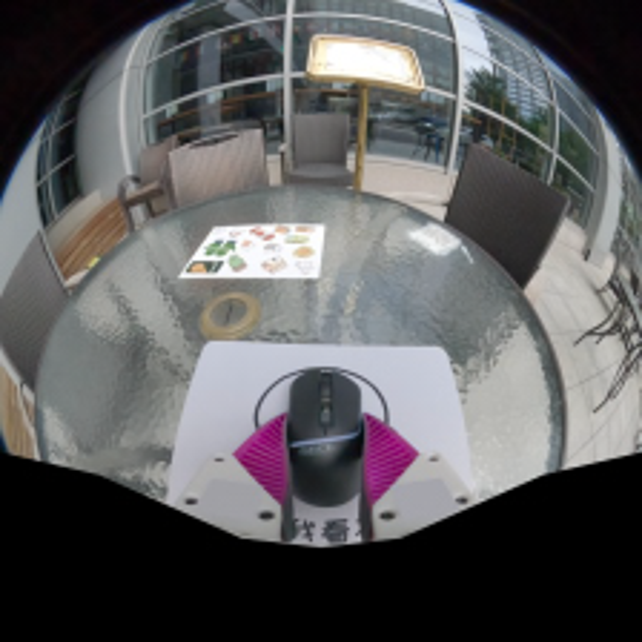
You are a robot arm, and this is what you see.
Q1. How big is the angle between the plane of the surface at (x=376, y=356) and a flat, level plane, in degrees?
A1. roughly 0 deg

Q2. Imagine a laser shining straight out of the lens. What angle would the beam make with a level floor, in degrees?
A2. roughly 49 deg

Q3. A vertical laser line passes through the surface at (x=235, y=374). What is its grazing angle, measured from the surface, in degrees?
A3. roughly 89 deg

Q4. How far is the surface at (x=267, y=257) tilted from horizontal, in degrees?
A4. roughly 2 deg

